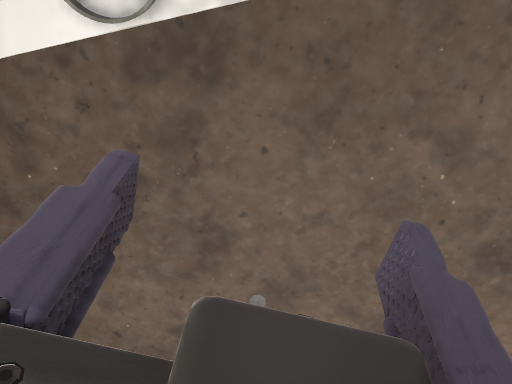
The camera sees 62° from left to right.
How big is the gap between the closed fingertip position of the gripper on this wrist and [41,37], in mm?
243

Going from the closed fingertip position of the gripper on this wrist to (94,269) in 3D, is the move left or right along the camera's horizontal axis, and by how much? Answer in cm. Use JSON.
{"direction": "left", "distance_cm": 5.0}

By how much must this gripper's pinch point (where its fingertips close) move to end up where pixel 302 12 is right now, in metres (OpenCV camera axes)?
(0.098, -0.399, 0.772)

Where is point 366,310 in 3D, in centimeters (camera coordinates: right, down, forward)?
(34.5, 37.0, 133.9)

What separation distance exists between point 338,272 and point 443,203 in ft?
1.16

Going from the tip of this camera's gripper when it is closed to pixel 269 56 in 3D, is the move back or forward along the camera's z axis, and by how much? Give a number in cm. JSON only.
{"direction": "forward", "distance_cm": 82.3}

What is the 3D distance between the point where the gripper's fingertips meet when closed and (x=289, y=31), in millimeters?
876

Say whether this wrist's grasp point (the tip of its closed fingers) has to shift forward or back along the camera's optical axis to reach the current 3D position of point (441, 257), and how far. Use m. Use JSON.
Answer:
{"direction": "back", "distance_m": 0.021}

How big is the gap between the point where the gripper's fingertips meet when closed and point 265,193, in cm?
100.1

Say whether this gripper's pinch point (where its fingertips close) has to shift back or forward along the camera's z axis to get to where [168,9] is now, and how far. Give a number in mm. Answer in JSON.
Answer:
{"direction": "forward", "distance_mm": 130}

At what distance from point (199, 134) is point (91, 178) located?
0.97 metres

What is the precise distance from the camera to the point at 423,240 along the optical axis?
0.14m

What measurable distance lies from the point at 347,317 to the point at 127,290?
2.312 feet

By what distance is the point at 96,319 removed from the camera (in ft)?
4.74

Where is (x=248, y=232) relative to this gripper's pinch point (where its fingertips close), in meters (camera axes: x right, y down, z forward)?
(-0.025, 0.106, 1.068)

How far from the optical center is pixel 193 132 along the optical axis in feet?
3.56

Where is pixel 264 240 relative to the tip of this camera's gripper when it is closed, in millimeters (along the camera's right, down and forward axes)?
(21, 130, 1077)

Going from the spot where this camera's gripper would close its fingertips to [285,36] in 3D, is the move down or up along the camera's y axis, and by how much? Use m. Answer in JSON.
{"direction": "up", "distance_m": 0.356}

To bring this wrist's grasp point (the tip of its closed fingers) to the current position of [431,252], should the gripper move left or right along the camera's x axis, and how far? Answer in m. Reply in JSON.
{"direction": "right", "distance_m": 0.053}

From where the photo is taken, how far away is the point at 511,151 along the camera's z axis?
1051mm
